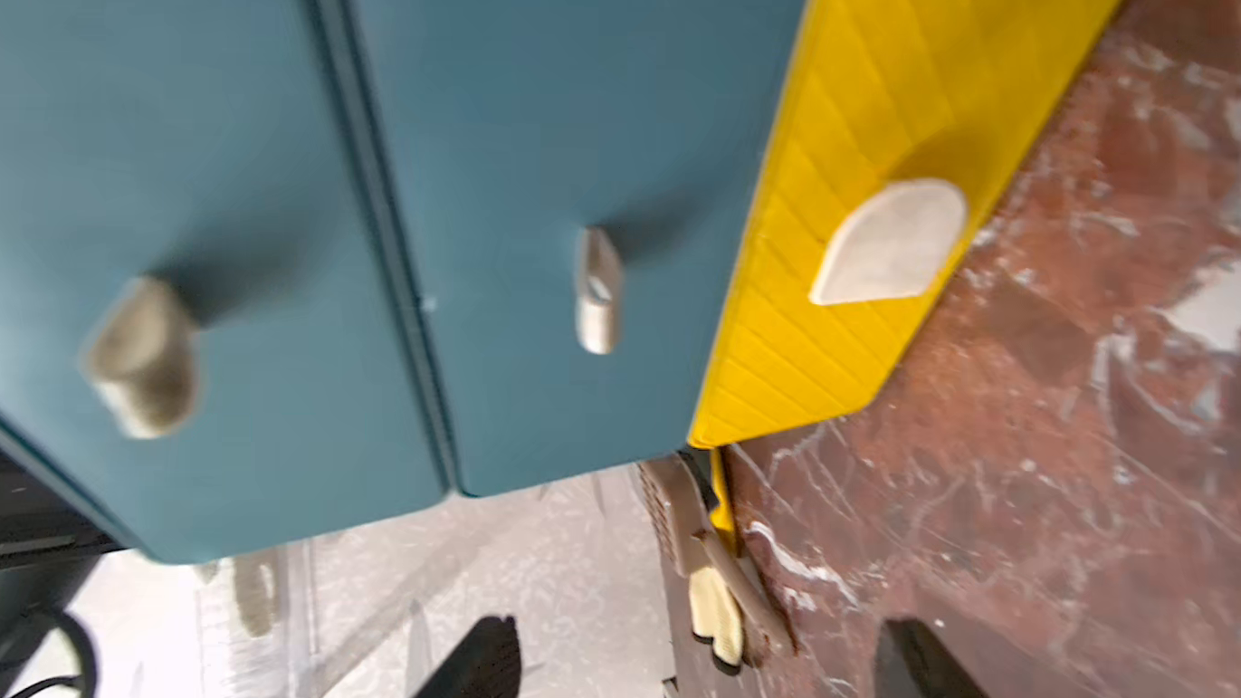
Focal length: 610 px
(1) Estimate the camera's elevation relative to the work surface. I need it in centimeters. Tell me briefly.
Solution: The camera is at 13.7 cm.
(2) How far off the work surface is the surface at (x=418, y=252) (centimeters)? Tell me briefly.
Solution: Its height is 14.8 cm.
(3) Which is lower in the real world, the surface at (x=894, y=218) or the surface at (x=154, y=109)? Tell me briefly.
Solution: The surface at (x=894, y=218) is lower.
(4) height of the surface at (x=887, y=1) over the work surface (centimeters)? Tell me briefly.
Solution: Its height is 6.2 cm.
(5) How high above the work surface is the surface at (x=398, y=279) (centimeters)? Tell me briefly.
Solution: Its height is 15.3 cm.
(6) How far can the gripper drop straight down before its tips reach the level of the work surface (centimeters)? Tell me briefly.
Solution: The tips are 11.2 cm up.
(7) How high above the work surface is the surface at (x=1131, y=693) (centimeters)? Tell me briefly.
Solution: It's 0.0 cm up.
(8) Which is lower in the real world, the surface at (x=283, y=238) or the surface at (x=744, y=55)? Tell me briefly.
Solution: The surface at (x=744, y=55) is lower.
